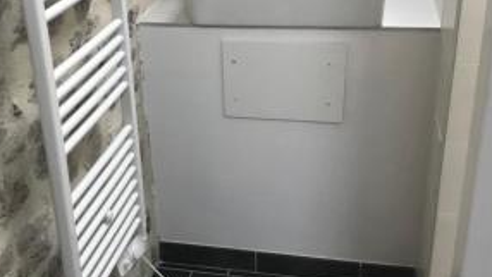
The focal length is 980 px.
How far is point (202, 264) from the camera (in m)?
3.030
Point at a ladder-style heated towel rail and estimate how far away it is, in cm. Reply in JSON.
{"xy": [85, 93], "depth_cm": 220.4}
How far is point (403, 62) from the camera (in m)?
2.591
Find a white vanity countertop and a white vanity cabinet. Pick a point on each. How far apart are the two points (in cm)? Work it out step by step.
White vanity countertop: at (394, 11), depth ≈ 267.5 cm
White vanity cabinet: at (291, 133), depth ≈ 276.2 cm
Difference in the image plane ≈ 43.2 cm
Depth difference = 276.2 − 267.5 = 8.7 cm
Total distance = √(difference in the image plane² + depth difference²) = √(43.2² + 8.7²) = 44.1 cm
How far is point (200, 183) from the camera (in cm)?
292.3
